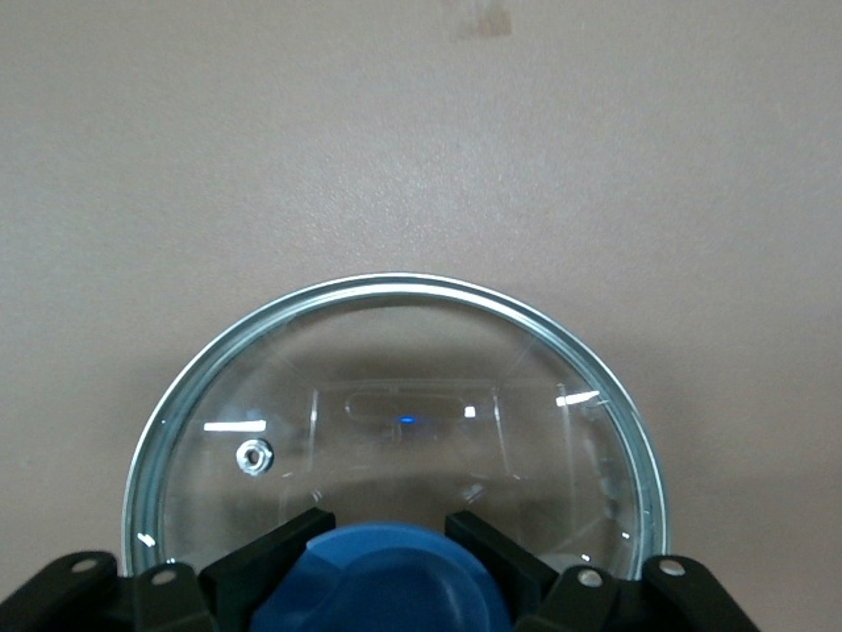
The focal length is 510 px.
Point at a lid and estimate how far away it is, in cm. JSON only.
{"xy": [404, 398], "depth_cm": 17.6}
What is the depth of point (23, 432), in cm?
17.9
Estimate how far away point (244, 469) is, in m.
0.176
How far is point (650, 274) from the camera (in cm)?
18.0
